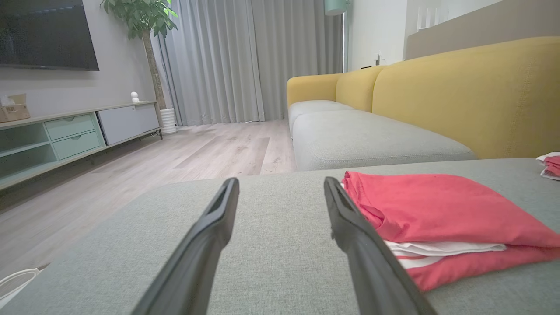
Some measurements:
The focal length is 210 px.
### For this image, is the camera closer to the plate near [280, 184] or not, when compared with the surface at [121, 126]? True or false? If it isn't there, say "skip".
skip

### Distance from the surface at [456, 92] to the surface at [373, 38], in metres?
1.85 meters

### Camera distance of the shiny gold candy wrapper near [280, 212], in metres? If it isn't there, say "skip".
skip

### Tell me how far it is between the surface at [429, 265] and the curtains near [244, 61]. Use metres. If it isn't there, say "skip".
3.80 meters

